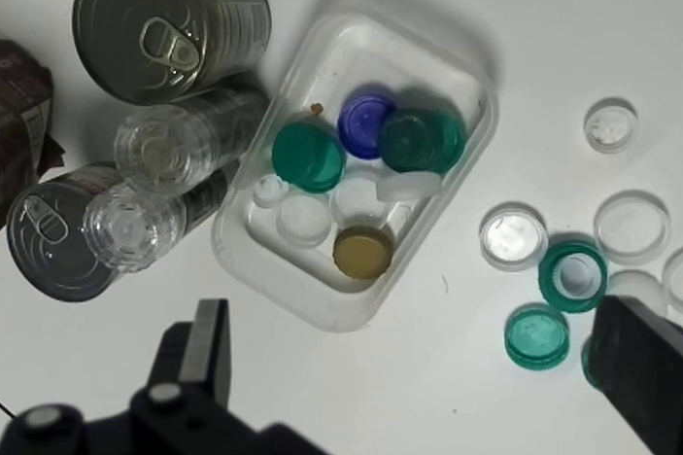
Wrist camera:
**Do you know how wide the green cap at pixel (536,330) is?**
It measures about 0.039 meters.

